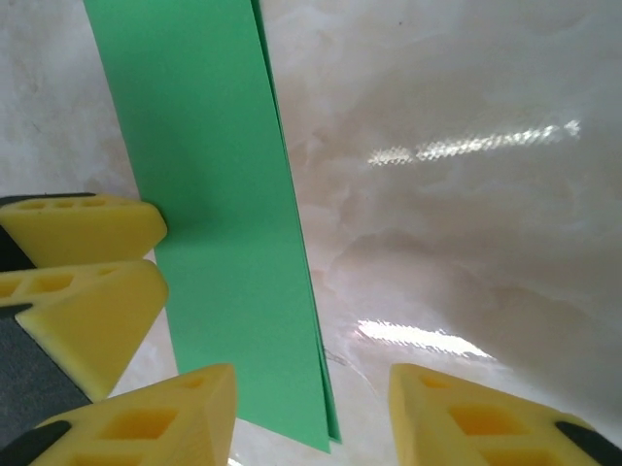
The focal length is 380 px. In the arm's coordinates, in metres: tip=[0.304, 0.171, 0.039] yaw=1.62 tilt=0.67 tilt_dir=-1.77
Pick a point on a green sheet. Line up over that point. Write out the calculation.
Green sheet: pixel (187, 68)
Going straight down, the gripper lands at: (376, 328)
Error right in the image ~ -0.079 m
Error up in the image ~ 0.079 m
Image right, in the arm's axes = (cos(yaw), sin(yaw)) = (cos(1.62), sin(1.62)) = (-0.049, 0.999)
Image up, in the arm's axes = (-sin(yaw), cos(yaw)) = (-0.999, -0.049)
Move = error right * image right + error up * image up = -0.079 * (-0.049, 0.999) + 0.079 * (-0.999, -0.049) = (-0.075, -0.083) m
Target = tip + move = (0.304, 0.171) + (-0.075, -0.083) = (0.229, 0.088) m
Distance to move = sqrt((-0.075)**2 + (-0.083)**2) = 0.112 m
Lined up already (within 0.02 m)? 0.112 >= 0.02, so no
